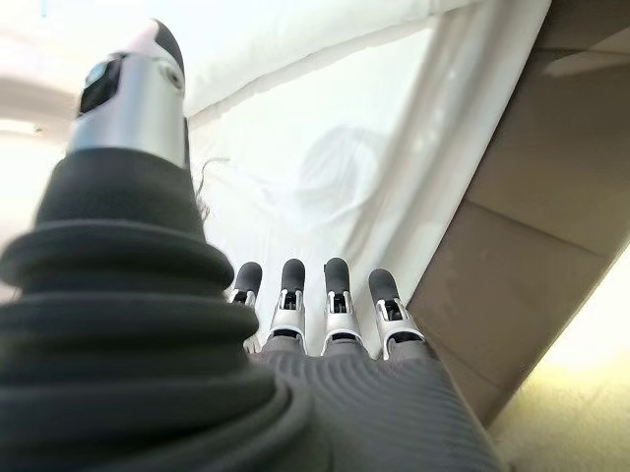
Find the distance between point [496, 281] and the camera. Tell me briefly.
That's 408 millimetres.
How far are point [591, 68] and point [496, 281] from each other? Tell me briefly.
I'd say 262 millimetres.
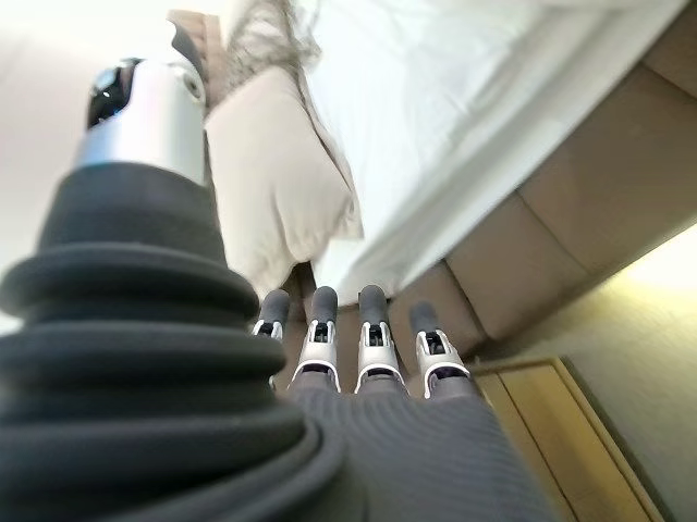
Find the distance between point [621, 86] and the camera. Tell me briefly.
That's 413 millimetres.
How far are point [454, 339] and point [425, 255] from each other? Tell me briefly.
I'd say 160 millimetres.
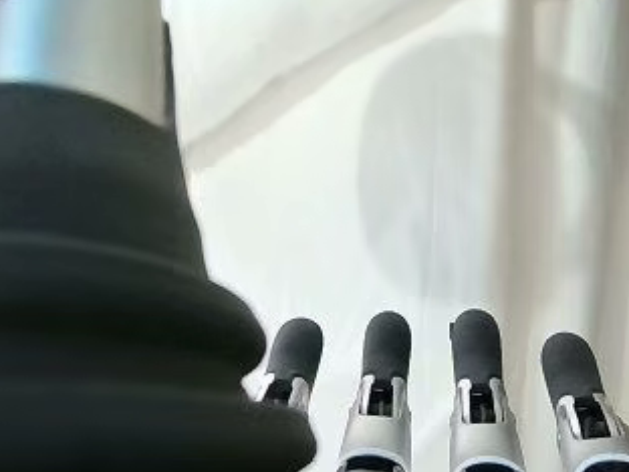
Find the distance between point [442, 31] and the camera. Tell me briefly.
That's 343 millimetres.
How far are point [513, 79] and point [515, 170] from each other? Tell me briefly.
I'd say 49 millimetres.
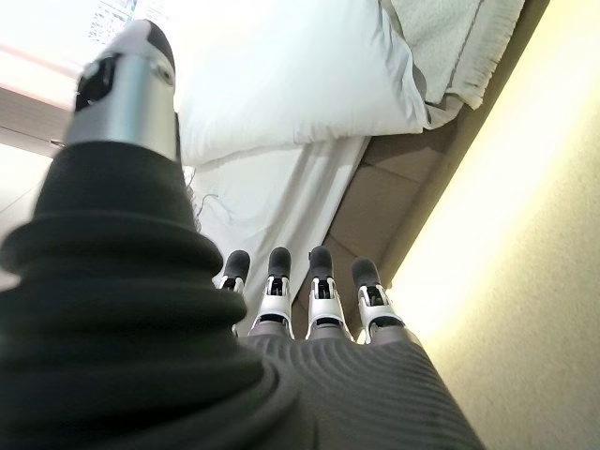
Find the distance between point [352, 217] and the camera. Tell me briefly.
That's 688 millimetres.
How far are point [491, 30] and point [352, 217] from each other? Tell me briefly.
I'd say 417 millimetres.
